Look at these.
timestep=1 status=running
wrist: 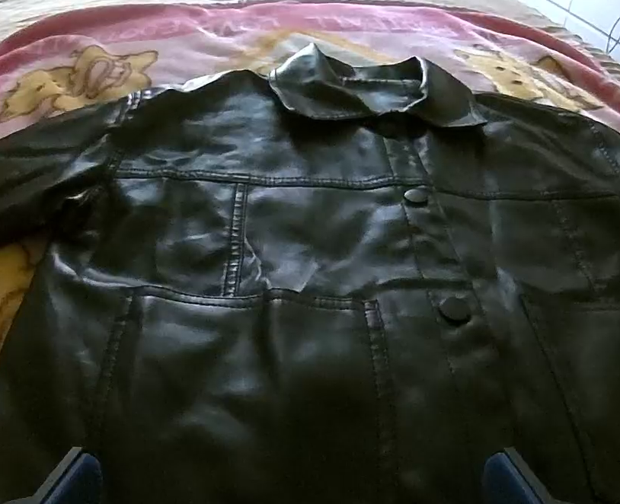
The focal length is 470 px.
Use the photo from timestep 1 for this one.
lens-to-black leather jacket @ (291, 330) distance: 8.8 inches
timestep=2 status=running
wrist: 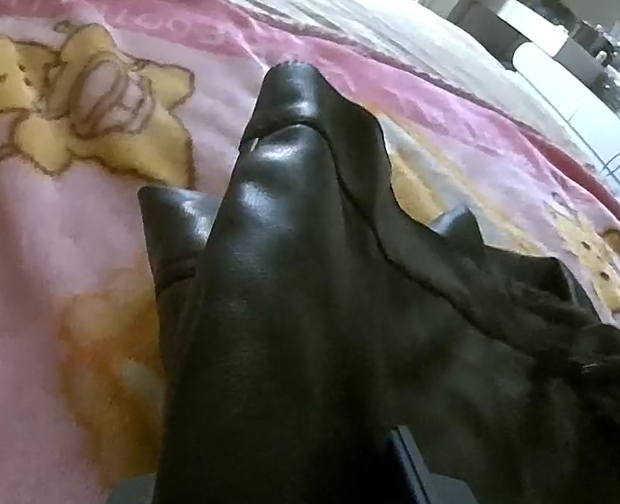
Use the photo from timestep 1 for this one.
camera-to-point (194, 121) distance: 14.6 inches
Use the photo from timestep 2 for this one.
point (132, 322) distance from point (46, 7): 14.1 inches
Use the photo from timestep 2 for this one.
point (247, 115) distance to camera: 13.4 inches
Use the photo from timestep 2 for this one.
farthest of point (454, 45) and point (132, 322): Point (454, 45)
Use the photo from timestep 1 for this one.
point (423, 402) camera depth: 7.8 inches
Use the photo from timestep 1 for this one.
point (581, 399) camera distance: 8.2 inches
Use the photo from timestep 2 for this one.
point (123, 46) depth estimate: 13.6 inches
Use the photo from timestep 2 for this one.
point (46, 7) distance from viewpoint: 13.7 inches
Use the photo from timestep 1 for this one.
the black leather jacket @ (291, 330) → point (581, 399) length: 6.2 inches
